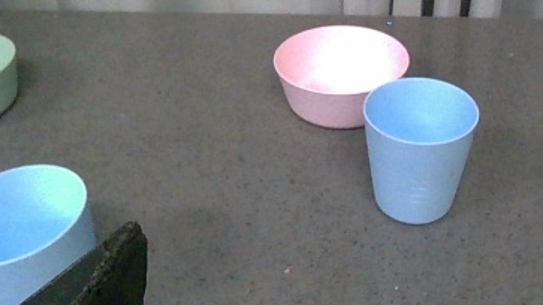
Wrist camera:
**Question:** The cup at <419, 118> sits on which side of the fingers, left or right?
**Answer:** I'd say right.

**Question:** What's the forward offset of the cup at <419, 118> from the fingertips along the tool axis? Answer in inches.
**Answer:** Roughly 11.7 inches ahead of the tips.

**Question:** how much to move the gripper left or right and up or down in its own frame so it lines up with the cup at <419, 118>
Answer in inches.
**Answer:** You'd move 1.9 inches right and 6.3 inches down.

